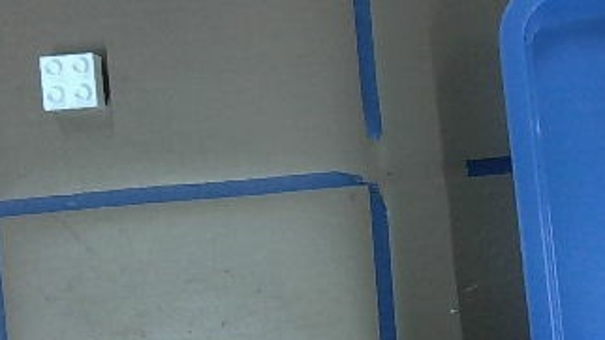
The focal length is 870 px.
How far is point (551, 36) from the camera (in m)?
0.531
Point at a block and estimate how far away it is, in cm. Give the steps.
Position in the image: (70, 77)
Endpoints: (42, 84), (102, 79)
Size in pixels = √((102 - 42)² + (84 - 79)²) = 60 px
Physical size ≈ 3.7 cm
Depth = focal length × physical size / size in pixels = 870 × 3.7 / 60 = 53.6 cm
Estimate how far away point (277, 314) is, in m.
0.547
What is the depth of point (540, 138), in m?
0.532
